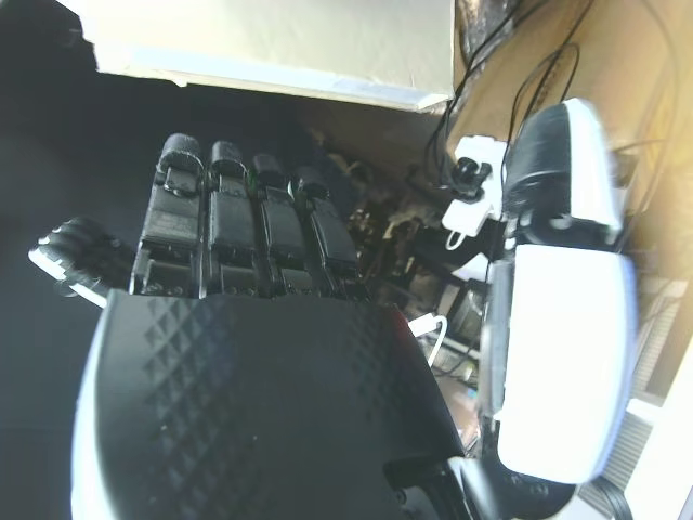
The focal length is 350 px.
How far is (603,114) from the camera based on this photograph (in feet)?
1.398

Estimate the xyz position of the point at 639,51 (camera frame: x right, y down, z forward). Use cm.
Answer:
(38.1, -29.7, 41.7)

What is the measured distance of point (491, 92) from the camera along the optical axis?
23.62 inches

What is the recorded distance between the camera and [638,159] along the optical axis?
0.417 m

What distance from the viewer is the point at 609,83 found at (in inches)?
16.89

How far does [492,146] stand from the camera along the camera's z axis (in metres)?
0.554

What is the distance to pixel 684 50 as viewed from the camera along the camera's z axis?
0.409m

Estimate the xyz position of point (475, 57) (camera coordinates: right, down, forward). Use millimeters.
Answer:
(250, -431, 651)

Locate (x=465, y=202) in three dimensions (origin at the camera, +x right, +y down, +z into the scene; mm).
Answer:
(230, -151, 673)

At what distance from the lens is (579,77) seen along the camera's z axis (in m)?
0.457

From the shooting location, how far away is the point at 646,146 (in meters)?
0.422

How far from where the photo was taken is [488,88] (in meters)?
0.610
